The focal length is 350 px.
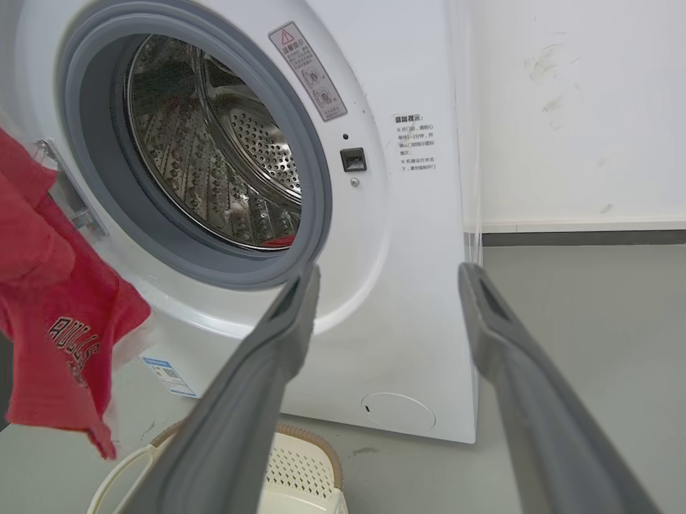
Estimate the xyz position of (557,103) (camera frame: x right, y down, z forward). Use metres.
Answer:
(0.474, -0.343, 0.719)

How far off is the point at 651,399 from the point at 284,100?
70.3cm

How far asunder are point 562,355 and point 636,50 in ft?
2.055

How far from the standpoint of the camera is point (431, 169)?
0.294m

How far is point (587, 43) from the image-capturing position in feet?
2.100

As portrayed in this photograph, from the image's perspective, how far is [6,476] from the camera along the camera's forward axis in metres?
0.744

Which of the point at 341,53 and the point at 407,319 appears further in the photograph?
the point at 407,319

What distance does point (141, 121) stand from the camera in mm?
545

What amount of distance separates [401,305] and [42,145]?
0.496 meters

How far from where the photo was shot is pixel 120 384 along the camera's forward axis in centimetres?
88.2

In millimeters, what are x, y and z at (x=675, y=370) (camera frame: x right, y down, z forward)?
(580, 201, 538)

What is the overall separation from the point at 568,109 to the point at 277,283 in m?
0.731

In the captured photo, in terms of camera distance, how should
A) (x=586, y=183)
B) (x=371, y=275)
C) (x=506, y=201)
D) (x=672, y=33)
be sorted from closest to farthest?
(x=371, y=275)
(x=672, y=33)
(x=586, y=183)
(x=506, y=201)

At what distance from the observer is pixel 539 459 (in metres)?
0.057

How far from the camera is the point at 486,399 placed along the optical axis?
583 mm

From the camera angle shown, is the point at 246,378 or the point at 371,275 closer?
the point at 246,378

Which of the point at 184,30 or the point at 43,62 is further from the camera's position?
the point at 43,62

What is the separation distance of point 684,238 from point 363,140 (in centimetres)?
93.2

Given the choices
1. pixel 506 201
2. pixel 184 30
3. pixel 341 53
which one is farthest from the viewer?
pixel 506 201

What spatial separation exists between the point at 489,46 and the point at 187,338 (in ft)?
2.704

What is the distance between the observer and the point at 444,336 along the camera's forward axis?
405 millimetres

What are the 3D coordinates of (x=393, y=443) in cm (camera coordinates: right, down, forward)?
(8.5, 31.7, 58.9)

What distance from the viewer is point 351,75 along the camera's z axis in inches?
11.17
